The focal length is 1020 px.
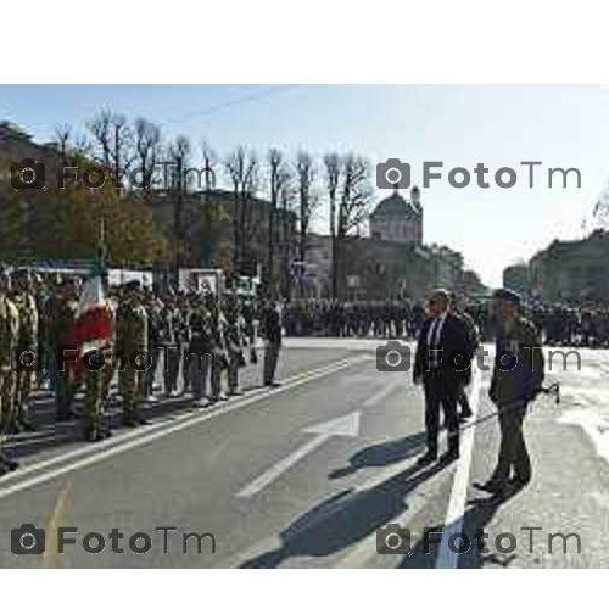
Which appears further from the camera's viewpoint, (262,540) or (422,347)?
(422,347)

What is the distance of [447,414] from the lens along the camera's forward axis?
35.5ft

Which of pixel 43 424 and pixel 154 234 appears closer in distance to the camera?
pixel 43 424

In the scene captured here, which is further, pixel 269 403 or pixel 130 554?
pixel 269 403

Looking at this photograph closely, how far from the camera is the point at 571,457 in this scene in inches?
449

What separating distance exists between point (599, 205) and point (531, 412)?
65.9m

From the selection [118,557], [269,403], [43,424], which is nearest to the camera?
[118,557]

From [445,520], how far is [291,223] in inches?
2538

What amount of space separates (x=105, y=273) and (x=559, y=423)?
6.73 meters

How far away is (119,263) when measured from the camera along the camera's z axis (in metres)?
50.8

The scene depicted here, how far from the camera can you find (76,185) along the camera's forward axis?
43.0 m

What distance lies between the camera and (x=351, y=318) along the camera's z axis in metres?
46.7

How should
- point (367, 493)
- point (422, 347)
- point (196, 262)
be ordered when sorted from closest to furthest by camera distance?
point (367, 493) < point (422, 347) < point (196, 262)

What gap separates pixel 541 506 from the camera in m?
8.65

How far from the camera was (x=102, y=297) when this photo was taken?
12253 millimetres

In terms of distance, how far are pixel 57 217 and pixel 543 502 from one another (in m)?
40.3

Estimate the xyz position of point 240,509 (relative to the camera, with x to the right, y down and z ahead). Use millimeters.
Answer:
(-522, 1673, 8289)

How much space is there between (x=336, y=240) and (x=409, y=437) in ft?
198

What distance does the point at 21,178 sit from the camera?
20854mm

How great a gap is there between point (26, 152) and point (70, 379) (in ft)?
132

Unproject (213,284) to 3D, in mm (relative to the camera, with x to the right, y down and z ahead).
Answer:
(-2984, -660, 33612)

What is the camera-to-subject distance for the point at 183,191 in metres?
57.7

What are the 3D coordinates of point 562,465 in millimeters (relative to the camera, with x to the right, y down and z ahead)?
(2749, 1722, 10801)
